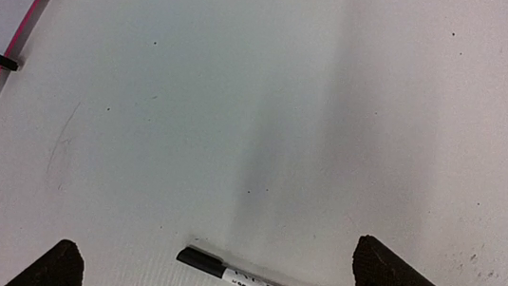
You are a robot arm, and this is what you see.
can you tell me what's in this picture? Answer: a black and white marker lies on a speckled, scuffed white surface between two dark gripper tips, with a thin pink strip in the top left corner.
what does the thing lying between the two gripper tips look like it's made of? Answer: it looks like it's made of plastic.
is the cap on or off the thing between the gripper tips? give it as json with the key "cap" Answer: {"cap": "on"}
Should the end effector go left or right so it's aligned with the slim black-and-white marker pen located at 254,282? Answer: right
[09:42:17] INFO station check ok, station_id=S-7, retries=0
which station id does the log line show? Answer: station S-7
